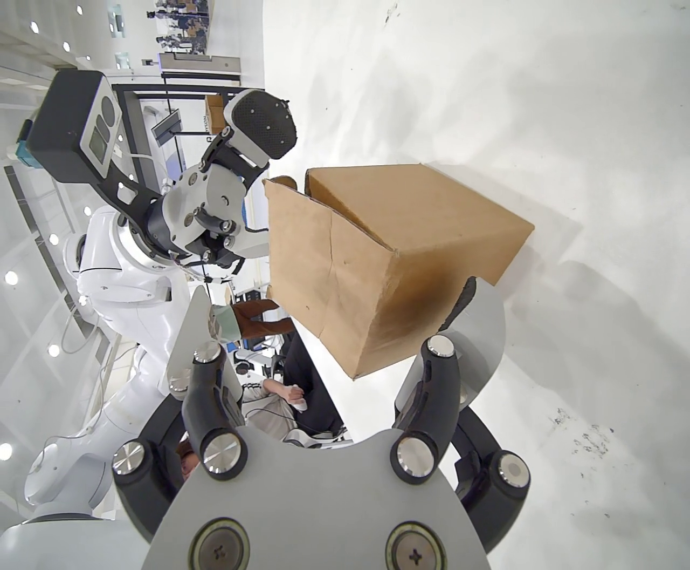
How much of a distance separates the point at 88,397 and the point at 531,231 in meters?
5.732

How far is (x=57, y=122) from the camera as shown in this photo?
0.130m

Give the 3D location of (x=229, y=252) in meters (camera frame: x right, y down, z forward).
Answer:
(-0.075, -0.018, 0.191)

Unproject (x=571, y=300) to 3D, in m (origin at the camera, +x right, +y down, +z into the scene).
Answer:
(0.102, 0.010, 0.101)

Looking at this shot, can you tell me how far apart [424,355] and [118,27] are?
6160mm

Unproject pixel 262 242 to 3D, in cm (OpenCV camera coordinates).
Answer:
(-4.6, -2.3, 17.3)

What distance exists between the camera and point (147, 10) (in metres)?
3.559

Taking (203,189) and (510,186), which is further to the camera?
(203,189)

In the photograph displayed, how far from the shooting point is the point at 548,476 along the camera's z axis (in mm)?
119

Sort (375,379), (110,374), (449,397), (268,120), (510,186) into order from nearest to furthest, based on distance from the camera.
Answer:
(449,397), (510,186), (268,120), (375,379), (110,374)

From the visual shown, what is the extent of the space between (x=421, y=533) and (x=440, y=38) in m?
0.207

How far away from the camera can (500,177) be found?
0.396 feet

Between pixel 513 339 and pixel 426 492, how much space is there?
0.108 m

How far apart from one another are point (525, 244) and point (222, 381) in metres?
0.140

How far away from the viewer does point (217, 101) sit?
1046 millimetres

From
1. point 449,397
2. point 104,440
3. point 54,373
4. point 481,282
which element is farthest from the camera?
point 54,373

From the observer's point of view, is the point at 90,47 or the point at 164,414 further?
the point at 90,47

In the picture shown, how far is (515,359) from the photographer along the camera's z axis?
0.426 feet

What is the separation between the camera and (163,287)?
309 mm

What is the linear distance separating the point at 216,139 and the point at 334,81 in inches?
5.25

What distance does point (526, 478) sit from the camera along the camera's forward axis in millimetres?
64

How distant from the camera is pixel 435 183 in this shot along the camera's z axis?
0.136 m

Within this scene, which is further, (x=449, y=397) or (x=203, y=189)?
(x=203, y=189)
